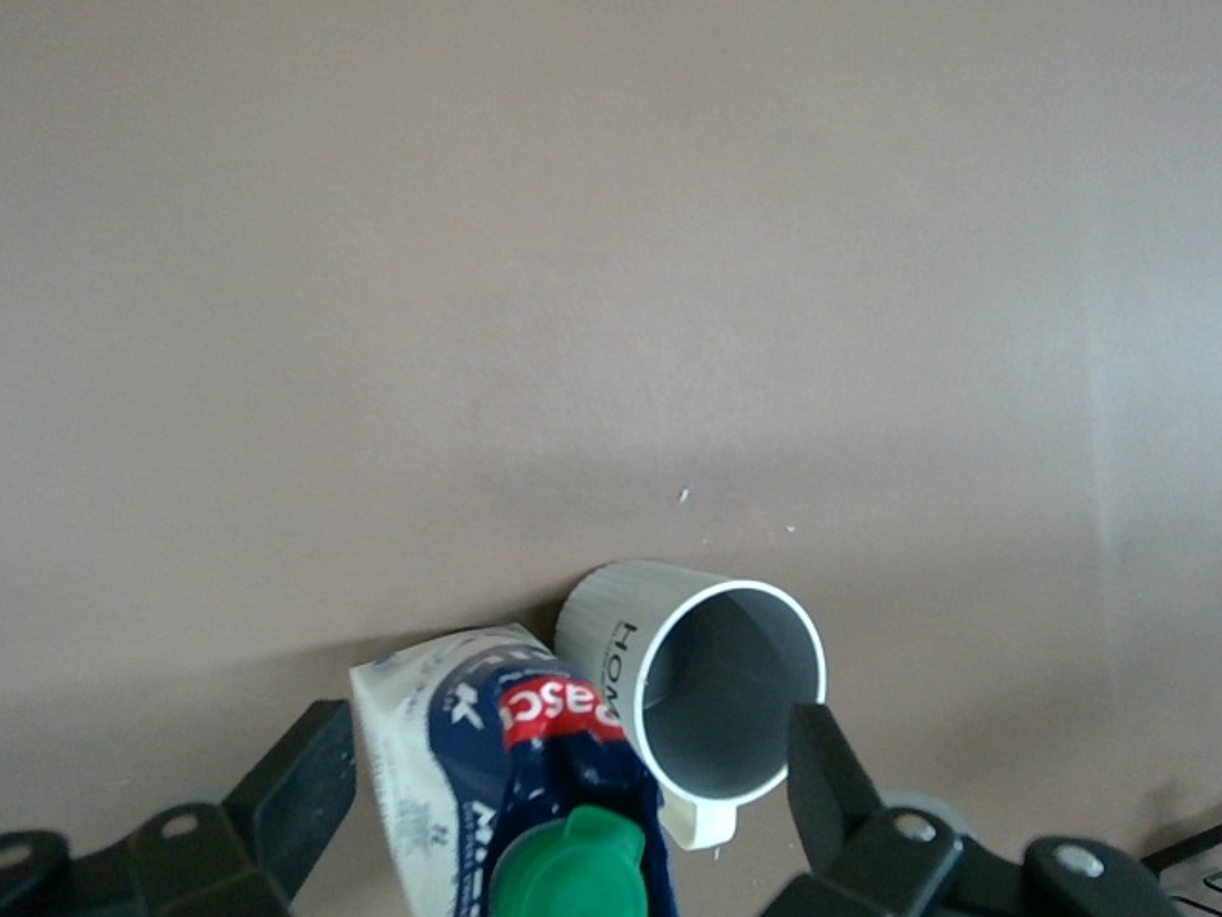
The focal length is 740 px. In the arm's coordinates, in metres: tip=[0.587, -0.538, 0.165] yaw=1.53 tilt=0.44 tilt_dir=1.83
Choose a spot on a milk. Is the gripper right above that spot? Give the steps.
Milk: pixel (466, 736)
Where the gripper would land: (564, 741)
Error right in the image ≈ -0.017 m
Error up in the image ≈ -0.004 m
Image right, in the arm's axes = (cos(yaw), sin(yaw)) = (cos(1.53), sin(1.53)) = (0.041, 0.999)
Image up, in the arm's axes = (-sin(yaw), cos(yaw)) = (-0.999, 0.041)
Move = error right × image right + error up × image up = -0.017 × (0.041, 0.999) + (-0.004) × (-0.999, 0.041) = (0.003, -0.017) m
Goal = tip + move = (0.587, -0.538) + (0.003, -0.017) = (0.590, -0.555) m
Length of the move = √(0.003² + (-0.017)²) = 0.017 m
Lined up (within 0.02 m)? 0.017 < 0.02, so yes
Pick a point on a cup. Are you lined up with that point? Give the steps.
Cup: pixel (715, 690)
Where the gripper would land: (564, 741)
Error right in the image ≈ 0.113 m
Error up in the image ≈ -0.030 m (measured in the arm's xy plane; from this camera angle, the point appears above the landing spot)
Image right, in the arm's axes = (cos(yaw), sin(yaw)) = (cos(1.53), sin(1.53)) = (0.041, 0.999)
Image up, in the arm's axes = (-sin(yaw), cos(yaw)) = (-0.999, 0.041)
Move = error right × image right + error up × image up = 0.113 × (0.041, 0.999) + (-0.030) × (-0.999, 0.041) = (0.035, 0.112) m
Goal = tip + move = (0.587, -0.538) + (0.035, 0.112) = (0.622, -0.426) m
Length of the move = √(0.035² + 0.112²) = 0.117 m
Lined up (within 0.02 m)? 0.117 ≥ 0.02, so no
